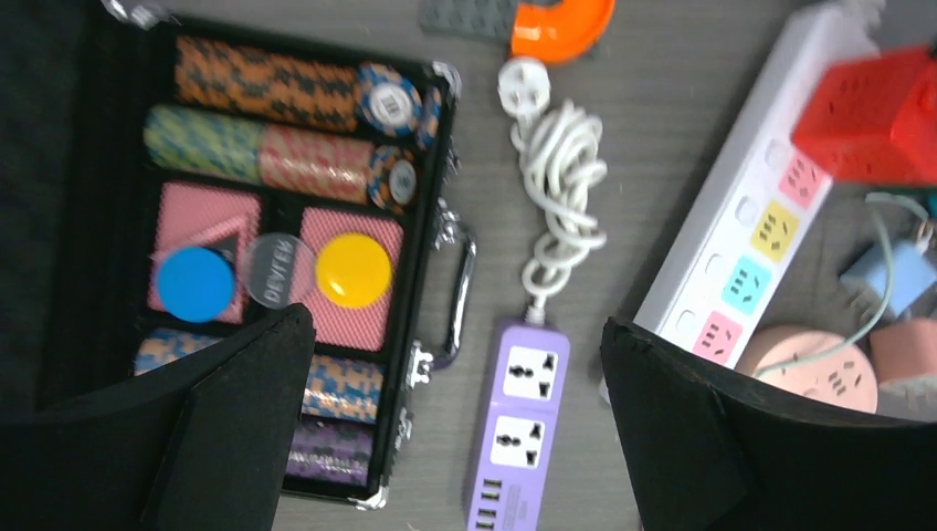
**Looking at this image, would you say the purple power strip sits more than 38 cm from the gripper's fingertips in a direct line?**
No

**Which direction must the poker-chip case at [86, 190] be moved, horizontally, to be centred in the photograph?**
Right

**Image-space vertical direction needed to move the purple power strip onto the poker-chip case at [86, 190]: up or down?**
Up

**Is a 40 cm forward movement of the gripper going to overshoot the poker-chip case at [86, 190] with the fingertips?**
Yes

